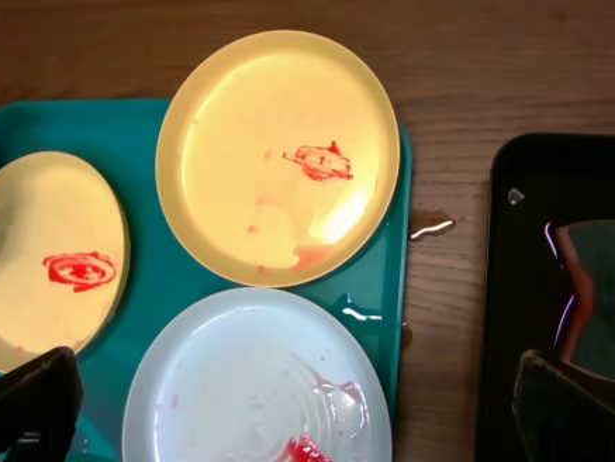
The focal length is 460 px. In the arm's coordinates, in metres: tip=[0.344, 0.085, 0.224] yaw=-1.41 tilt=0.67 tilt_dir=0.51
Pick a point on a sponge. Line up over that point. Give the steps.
Sponge: at (610, 300)
Where the gripper would land: (384, 321)
Offset right in the image ≈ 0.137 m
Offset up in the image ≈ 0.014 m
Image right, in the arm's axes = (cos(yaw), sin(yaw)) = (cos(-1.41), sin(-1.41)) = (0.160, -0.987)
Image up, in the arm's axes = (-sin(yaw), cos(yaw)) = (0.987, 0.160)
Move = offset right × image right + offset up × image up = 0.137 × (0.160, -0.987) + 0.014 × (0.987, 0.160) = (0.036, -0.133) m
Goal = tip + move = (0.344, 0.085) + (0.036, -0.133) = (0.380, -0.048) m
Distance to move = √(0.036² + (-0.133)²) = 0.138 m
Lined up before moving (within 0.02 m)? 0.138 ≥ 0.02, so no
